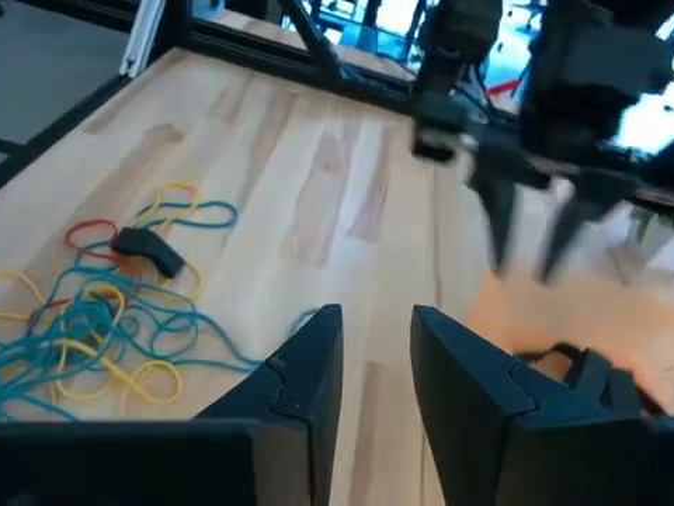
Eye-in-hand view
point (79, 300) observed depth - 0.297 metres
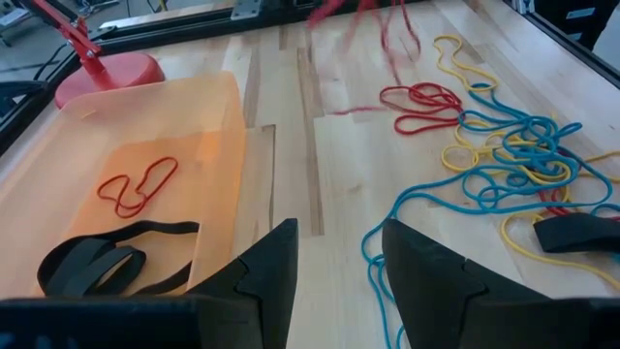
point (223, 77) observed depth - 0.321 metres
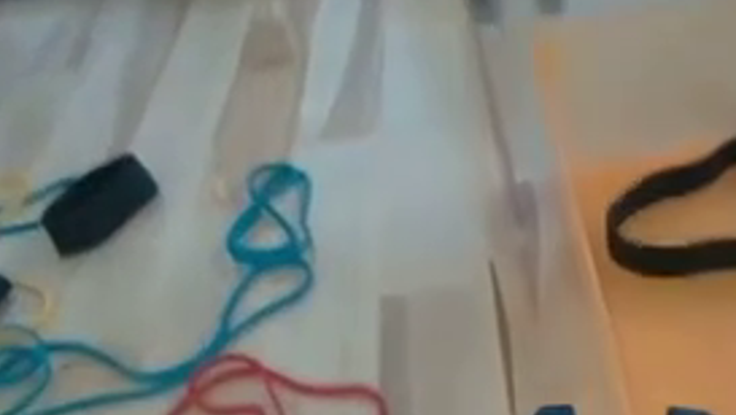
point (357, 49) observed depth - 0.540 metres
